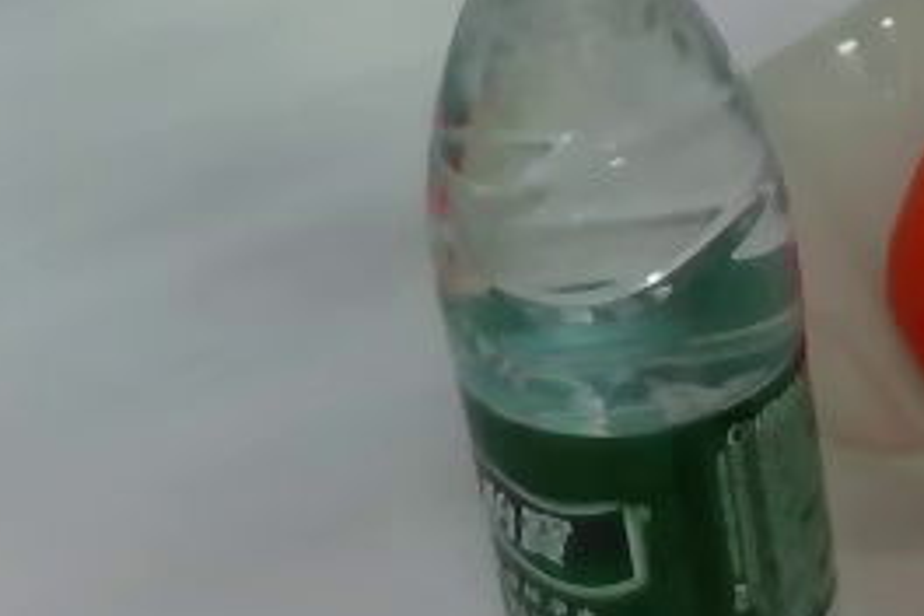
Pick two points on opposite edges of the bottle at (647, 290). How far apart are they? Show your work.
True size ≈ 5.8 cm
Edges: (450, 330), (797, 261)
Apparent size = √((797 − 450)² + (330 − 261)²) = 354 px
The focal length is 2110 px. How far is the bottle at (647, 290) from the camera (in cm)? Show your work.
Distance from the camera = focal length × true size / apparent size = 2110 × 5.8 / 354 = 34.6 cm
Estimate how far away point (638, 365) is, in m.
0.341
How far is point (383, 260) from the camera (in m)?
0.564
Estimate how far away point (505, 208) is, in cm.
34.5
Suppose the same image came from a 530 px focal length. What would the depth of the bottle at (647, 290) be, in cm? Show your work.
Distance from the camera = focal length × true size / apparent size = 530 × 5.8 / 354 = 8.7 cm
